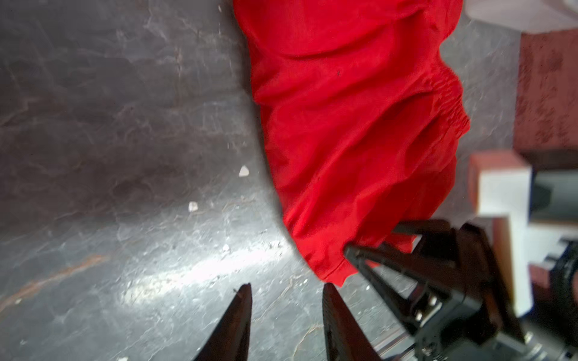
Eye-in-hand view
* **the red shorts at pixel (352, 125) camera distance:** 0.172 m
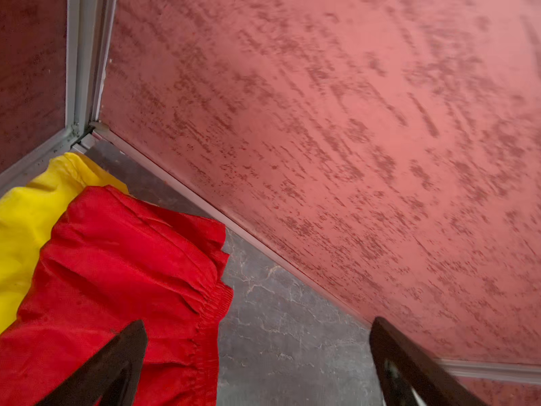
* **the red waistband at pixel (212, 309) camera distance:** 0.343 m
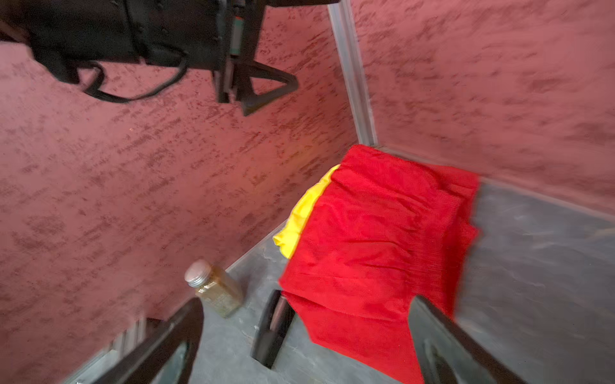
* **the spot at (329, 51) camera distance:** 0.524 m
